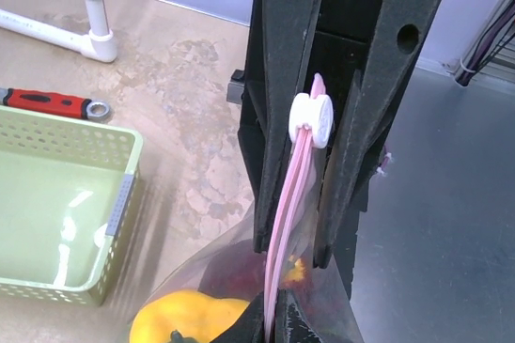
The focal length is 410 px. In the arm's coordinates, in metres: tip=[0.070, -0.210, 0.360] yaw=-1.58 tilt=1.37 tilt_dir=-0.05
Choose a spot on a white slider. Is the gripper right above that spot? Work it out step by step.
White slider: at (313, 110)
Going straight down, the gripper lands at: (276, 295)
Error right in the image: about 0.002 m
Error up in the image: about 0.036 m
Image right, in the arm's axes = (cos(yaw), sin(yaw)) = (cos(-1.58), sin(-1.58)) = (-0.009, -1.000)
Image up, in the arm's axes = (-sin(yaw), cos(yaw)) = (1.000, -0.009)
Move = error right * image right + error up * image up = 0.002 * (-0.009, -1.000) + 0.036 * (1.000, -0.009) = (0.036, -0.002) m
New position = tip + move = (0.070, -0.210) + (0.036, -0.002) = (0.106, -0.212) m
Distance to move = sqrt(0.036^2 + (-0.002)^2) = 0.036 m
Lined up (within 0.02 m)? 0.036 >= 0.02, so no
